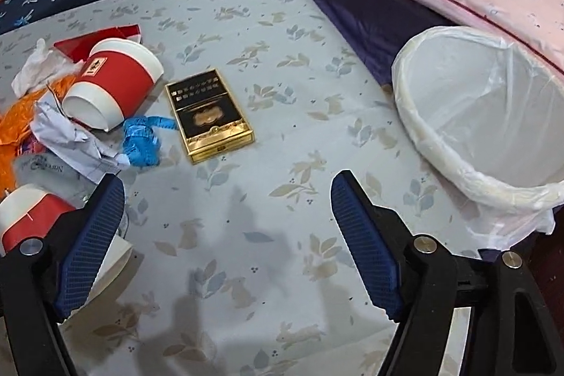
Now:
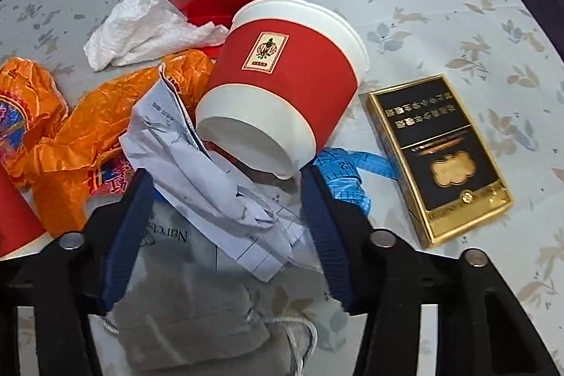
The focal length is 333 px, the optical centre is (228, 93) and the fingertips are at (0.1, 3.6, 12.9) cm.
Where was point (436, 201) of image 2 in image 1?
[193, 133]
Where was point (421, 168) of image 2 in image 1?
[186, 118]
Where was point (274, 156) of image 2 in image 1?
[98, 116]
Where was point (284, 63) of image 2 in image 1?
[103, 70]
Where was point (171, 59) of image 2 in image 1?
[56, 81]
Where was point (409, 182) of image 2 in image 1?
[179, 127]
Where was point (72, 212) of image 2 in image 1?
[6, 169]
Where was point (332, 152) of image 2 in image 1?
[137, 117]
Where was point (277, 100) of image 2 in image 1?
[97, 88]
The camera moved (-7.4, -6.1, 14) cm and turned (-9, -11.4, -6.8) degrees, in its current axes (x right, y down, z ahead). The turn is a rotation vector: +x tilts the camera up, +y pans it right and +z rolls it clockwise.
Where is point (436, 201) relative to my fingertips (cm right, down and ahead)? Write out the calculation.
Match in image 1: (193, 133)
Lens distortion: too large to triangulate
Depth ≈ 12.9 cm
Right of the camera ≈ 9.8 cm
Down from the camera ≈ 5.1 cm
From the fingertips = (right, down, depth) - fingertips = (9.8, 5.1, 12.9) - (0.1, 3.6, 12.9) = (9.7, 1.5, 0.0) cm
Between the fingers? no
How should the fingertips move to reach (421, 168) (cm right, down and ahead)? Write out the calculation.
Match in image 1: (186, 118)
Lens distortion: too large to triangulate
Depth ≈ 14.2 cm
Right of the camera ≈ 9.5 cm
Down from the camera ≈ 3.7 cm
From the fingertips = (right, down, depth) - fingertips = (9.5, 3.7, 14.2) - (0.1, 3.6, 12.9) = (9.4, 0.1, 1.3) cm
Between the fingers? no
